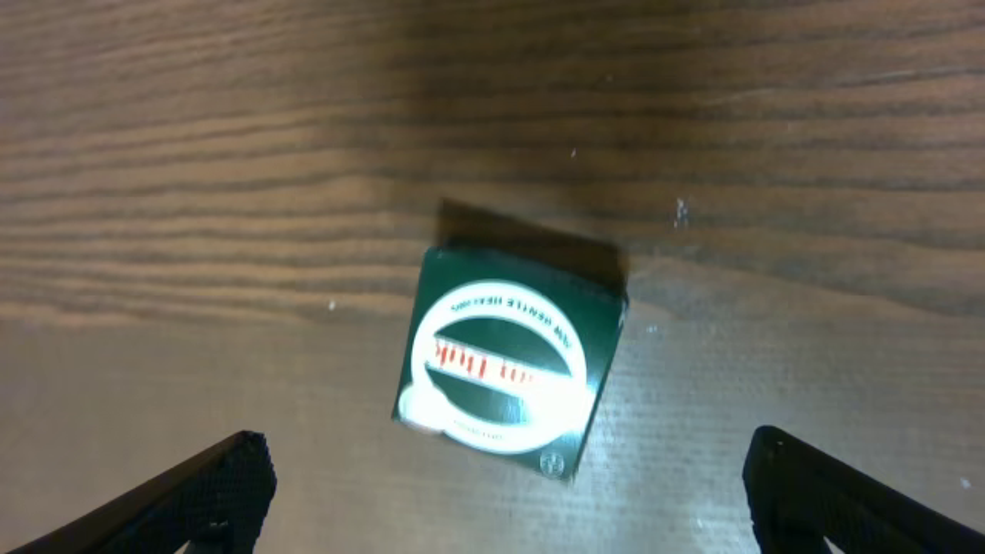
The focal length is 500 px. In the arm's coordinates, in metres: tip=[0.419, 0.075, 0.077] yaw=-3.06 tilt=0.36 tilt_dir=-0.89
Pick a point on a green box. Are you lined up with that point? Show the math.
Green box: at (511, 357)
Spot straight below the gripper: (534, 358)
Offset right in the image ~ -0.007 m
Offset up in the image ~ 0.000 m
Image right, in the arm's axes = (cos(yaw), sin(yaw)) = (cos(-3.06), sin(-3.06)) = (-0.997, -0.082)
Image up, in the arm's axes = (-sin(yaw), cos(yaw)) = (0.082, -0.997)
Move = offset right * image right + offset up * image up = -0.007 * (-0.997, -0.082) + 0.000 * (0.082, -0.997) = (0.007, 0.001) m
Target = tip + move = (0.419, 0.075) + (0.007, 0.001) = (0.426, 0.076) m
Distance to move = sqrt(0.007**2 + 0.001**2) = 0.007 m
Lined up (within 0.02 m)? 0.007 < 0.02, so yes
